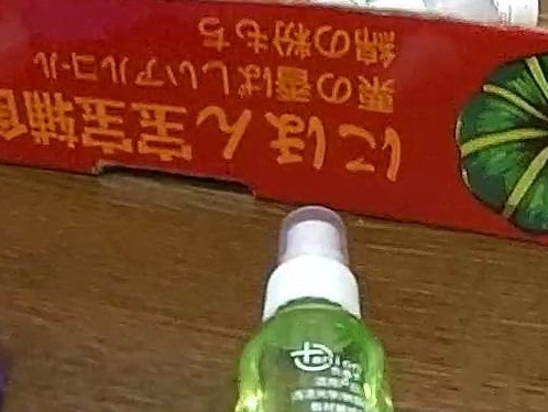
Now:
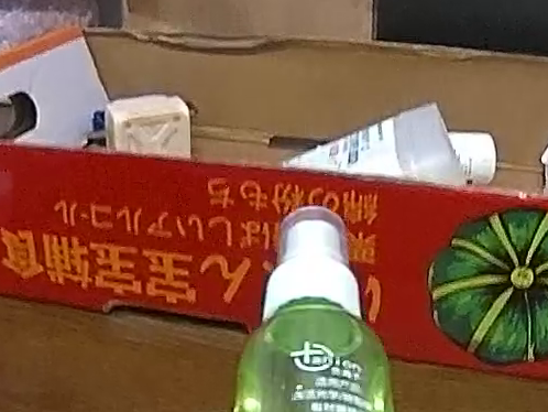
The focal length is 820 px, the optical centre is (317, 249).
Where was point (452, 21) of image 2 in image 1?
out of view
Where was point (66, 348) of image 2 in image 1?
[49, 216]
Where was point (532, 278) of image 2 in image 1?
out of view
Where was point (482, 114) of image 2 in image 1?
out of view
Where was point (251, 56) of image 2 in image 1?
out of view
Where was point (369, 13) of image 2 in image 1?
out of view
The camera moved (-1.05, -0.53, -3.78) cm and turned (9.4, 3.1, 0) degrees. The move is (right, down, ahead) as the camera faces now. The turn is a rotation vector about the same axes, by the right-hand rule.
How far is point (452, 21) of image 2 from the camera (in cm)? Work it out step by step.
In image 1: out of view, so can't triangulate
Depth by eye ≈ 50.1 cm
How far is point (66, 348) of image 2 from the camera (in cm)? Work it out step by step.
In image 1: (49, 216)
Lens distortion: too large to triangulate
Depth by eye ≈ 29.7 cm
